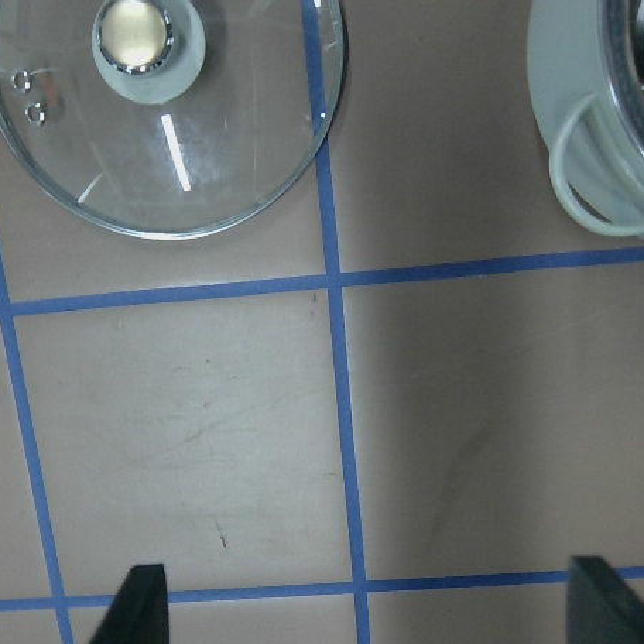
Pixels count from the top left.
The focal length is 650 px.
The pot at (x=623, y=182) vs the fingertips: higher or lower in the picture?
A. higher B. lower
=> A
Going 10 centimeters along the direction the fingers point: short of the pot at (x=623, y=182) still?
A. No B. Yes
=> B
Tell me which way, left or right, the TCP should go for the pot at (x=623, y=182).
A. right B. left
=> A
